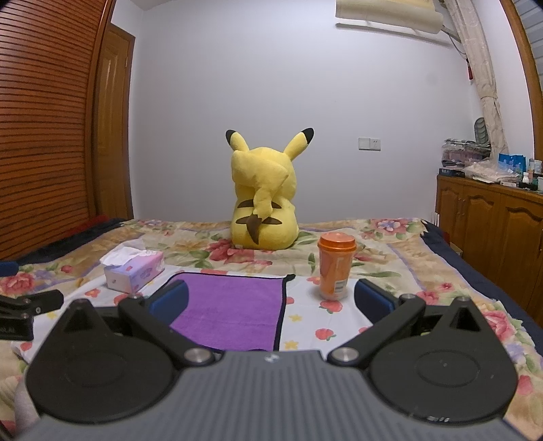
Is it true that the orange cup is closer to the camera than the yellow plush?

Yes

A rope from the camera is just long enough to reach the orange cup. Would it reach the yellow plush too?

No

